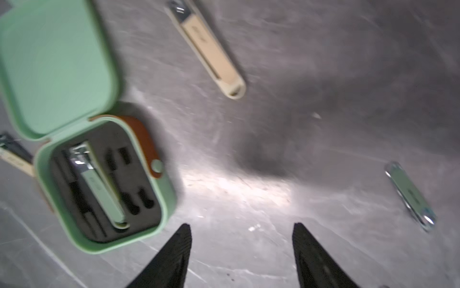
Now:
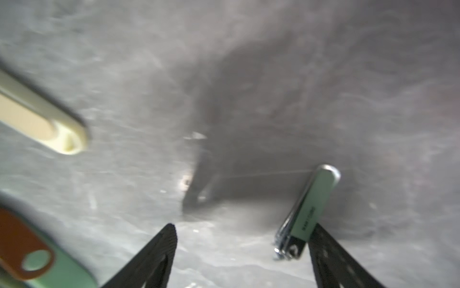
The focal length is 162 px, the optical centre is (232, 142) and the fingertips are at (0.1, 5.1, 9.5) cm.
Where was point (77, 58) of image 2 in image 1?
[264, 45]
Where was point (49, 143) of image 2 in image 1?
[224, 86]
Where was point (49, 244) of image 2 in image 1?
[161, 159]
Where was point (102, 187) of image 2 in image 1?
[231, 128]
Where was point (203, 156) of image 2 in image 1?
[314, 129]
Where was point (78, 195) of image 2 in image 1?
[208, 129]
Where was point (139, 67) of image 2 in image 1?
[301, 64]
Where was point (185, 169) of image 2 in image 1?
[298, 134]
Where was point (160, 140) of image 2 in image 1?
[291, 111]
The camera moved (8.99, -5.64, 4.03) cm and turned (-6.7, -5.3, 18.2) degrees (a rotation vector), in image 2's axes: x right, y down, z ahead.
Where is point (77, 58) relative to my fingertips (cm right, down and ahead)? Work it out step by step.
Same point in image 1: (264, 45)
Lens distortion: small
With the camera's turn undone = (264, 45) rotated by (6.7, 5.3, -18.2) degrees = (244, 7)
Disparity in x = 244 − 77 = 167 px
Pixels from centre = 244 − 232 = 12 px
Depth = (focal length × move right − pixels from centre × move ahead) / disparity = (162 × 8.99 − 12 × 4.03) / 167 = (1456.38 − 48.36) / 167 = 1408.02 / 167 = 8.4 cm
Right of the camera ≈ -8.1 cm
Down from the camera ≈ -4.1 cm
Offset = (right, down, depth) − fingertips = (-8.1, -4.1, 8.4) − (0.1, 5.1, 9.5) = (-8.2, -9.2, -1.1) cm
Would the fingertips close on that exact spot? no
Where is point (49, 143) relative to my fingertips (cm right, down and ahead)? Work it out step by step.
Same point in image 1: (224, 86)
Lens distortion: small
With the camera's turn undone = (224, 86) rotated by (6.7, 5.3, -18.2) degrees = (218, 68)
Disparity in x = 218 − 49 = 169 px
Pixels from centre = 218 − 232 = -14 px
Depth = (focal length × move right − pixels from centre × move ahead) / disparity = (162 × 8.99 − (-14) × 4.03) / 169 = (1456.38 − (-56.42)) / 169 = 1512.8 / 169 = 9.0 cm
Right of the camera = (x − centre x) × depth / focal length = (49 − 232) × 9.0 / 162 = -10.2 cm
Down from the camera = (y − centre y) × depth / focal length = (143 − 142) × 9.0 / 162 = 0.1 cm
Offset = (right, down, depth) − fingertips = (-10.2, 0.1, 9.0) − (0.1, 5.1, 9.5) = (-10.3, -5.0, -0.5) cm
Would the fingertips close on that exact spot? no
